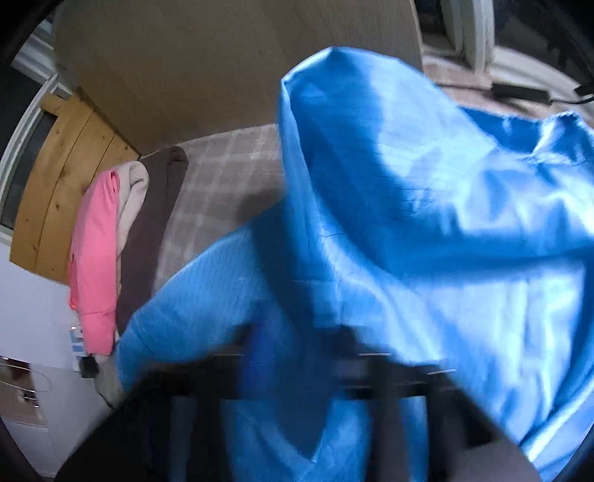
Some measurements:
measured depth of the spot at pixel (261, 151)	24.1 cm
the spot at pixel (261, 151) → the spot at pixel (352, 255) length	17.8 cm
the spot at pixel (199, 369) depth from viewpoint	6.6 cm
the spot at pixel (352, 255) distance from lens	12.3 cm
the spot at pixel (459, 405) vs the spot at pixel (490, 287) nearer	the spot at pixel (459, 405)
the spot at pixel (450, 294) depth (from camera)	11.4 cm
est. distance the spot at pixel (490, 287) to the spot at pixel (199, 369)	16.7 cm
